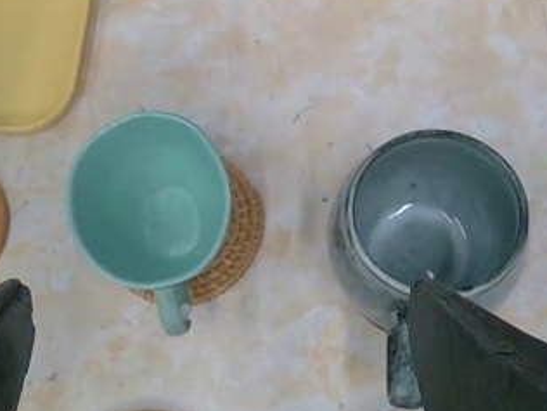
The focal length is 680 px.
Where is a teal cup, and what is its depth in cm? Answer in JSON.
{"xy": [148, 179], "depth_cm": 39.7}
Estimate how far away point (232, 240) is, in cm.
40.0
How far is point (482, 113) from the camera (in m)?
0.410
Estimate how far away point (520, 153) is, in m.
0.399
